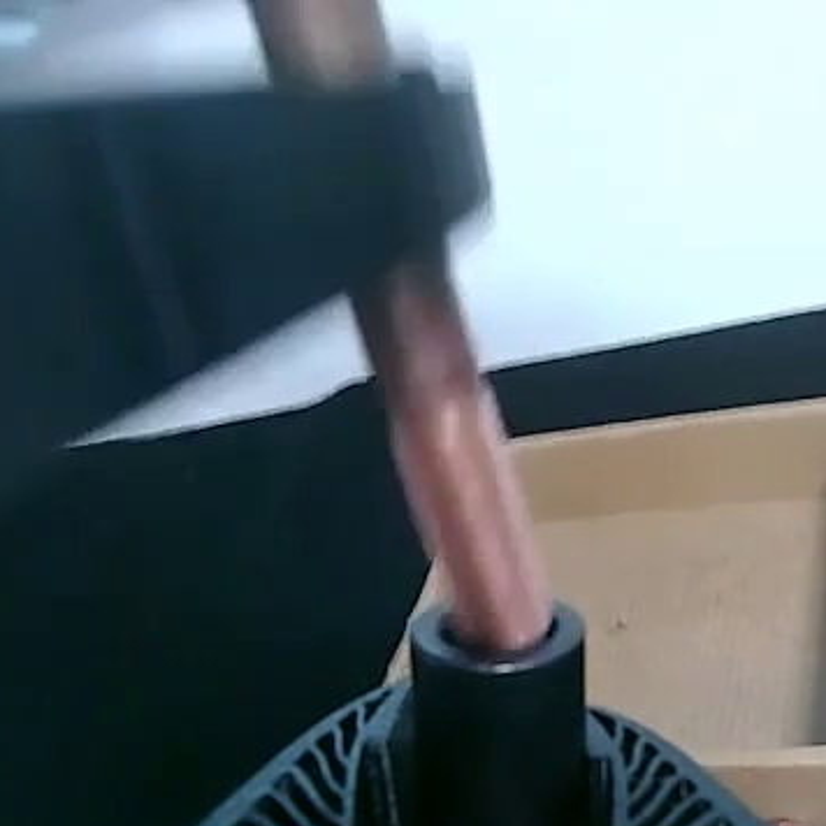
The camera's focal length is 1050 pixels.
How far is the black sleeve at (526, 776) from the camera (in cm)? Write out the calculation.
True size ≈ 2.0 cm
Edge pixels: (417, 780), (591, 774)
Apparent size = √((591 - 417)² + (780 - 774)²) = 174 px
Depth = focal length × true size / apparent size = 1050 × 2.0 / 174 = 12.1 cm
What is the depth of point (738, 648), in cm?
35.9
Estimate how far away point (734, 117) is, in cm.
42.6
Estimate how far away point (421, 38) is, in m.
0.427
